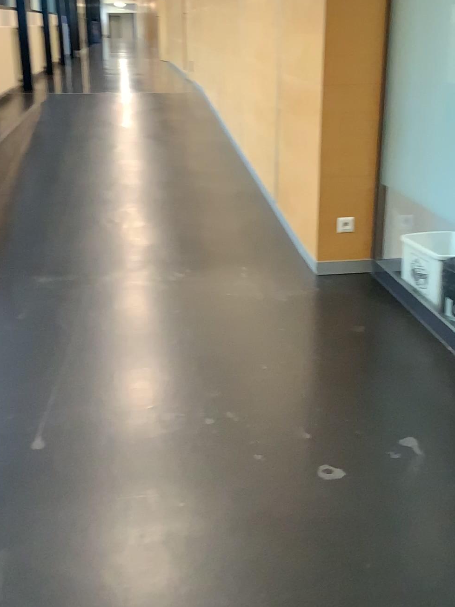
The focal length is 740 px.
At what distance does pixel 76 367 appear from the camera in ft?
10.2

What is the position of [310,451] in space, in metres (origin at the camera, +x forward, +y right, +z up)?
(2.54, 0.28, -0.49)

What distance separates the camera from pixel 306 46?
3.96 m

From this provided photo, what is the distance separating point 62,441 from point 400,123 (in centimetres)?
250

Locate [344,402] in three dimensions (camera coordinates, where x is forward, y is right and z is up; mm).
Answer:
(2847, 444, -373)

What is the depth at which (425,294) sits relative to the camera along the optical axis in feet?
11.6

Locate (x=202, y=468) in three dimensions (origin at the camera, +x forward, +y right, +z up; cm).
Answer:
(244, -8, -53)

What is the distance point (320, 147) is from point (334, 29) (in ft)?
2.02

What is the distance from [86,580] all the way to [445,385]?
1633 millimetres

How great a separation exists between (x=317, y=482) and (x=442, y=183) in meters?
1.66

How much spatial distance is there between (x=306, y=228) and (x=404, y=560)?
2.44 metres

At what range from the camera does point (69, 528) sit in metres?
2.16

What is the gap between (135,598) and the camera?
6.28ft

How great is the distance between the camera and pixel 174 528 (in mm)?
2160

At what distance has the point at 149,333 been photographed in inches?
136

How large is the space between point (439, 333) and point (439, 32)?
146 centimetres

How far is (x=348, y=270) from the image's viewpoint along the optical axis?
4178 millimetres

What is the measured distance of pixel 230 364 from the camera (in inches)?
124
